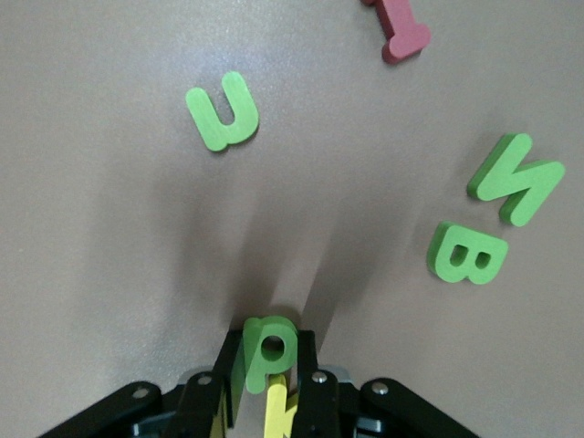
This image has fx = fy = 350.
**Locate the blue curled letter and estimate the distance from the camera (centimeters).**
I don't see the blue curled letter anywhere in the frame.

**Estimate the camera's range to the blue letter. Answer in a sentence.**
I can't find the blue letter in this picture.

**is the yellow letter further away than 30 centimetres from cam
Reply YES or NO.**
NO

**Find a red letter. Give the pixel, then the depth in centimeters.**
397,30, 13.0 centimetres

